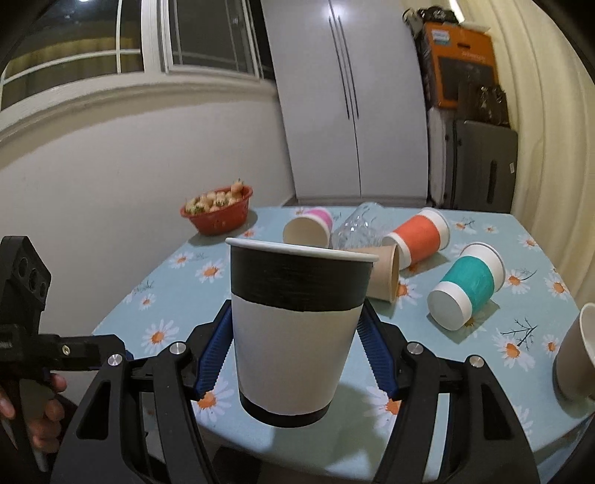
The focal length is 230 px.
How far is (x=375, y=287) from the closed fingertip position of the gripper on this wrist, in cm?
14.2

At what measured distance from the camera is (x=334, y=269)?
0.259 feet

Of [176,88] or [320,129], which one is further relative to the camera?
[320,129]

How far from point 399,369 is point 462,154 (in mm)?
1182

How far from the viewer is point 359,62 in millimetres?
1082

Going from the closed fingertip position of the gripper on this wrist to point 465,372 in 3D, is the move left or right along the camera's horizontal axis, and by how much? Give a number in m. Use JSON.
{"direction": "right", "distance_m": 0.063}

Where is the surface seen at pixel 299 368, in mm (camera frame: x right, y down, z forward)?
(2, 48, 83)

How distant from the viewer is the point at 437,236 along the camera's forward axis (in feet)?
0.921

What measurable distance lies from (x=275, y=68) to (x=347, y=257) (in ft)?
5.779

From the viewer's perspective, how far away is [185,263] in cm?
42.9

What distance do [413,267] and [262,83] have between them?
1.502 metres

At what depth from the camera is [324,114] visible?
1.372 meters

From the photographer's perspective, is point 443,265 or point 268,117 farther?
point 268,117

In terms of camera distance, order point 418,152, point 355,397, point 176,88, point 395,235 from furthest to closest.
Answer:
1. point 418,152
2. point 176,88
3. point 395,235
4. point 355,397

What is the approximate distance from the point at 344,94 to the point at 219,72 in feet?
2.723

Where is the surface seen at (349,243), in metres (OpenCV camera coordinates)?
(0.077, -0.006, 0.314)

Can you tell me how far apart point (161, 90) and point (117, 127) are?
233 millimetres

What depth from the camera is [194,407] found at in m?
0.174

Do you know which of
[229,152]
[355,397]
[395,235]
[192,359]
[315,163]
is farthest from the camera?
[315,163]

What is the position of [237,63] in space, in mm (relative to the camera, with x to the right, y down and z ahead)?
(-346, -1122, 1025)

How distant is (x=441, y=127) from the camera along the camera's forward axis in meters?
1.001

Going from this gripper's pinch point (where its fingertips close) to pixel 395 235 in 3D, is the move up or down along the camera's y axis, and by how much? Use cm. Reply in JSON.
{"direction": "up", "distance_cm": 5.3}

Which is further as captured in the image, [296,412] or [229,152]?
[229,152]

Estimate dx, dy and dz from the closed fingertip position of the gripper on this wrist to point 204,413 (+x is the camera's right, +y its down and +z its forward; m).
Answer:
(-0.089, 0.126, 0.039)

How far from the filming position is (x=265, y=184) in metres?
1.393

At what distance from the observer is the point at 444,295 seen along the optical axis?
7.46 inches

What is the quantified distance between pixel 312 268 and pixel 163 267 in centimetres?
45.5
